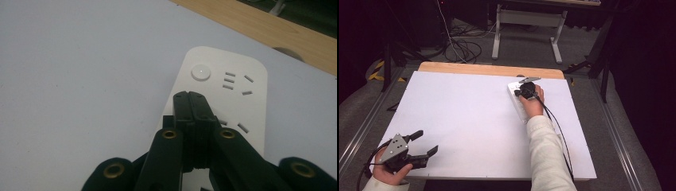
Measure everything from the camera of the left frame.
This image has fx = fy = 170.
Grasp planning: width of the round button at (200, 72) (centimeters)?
1.4 cm
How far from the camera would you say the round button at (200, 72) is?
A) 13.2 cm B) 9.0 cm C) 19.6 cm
A
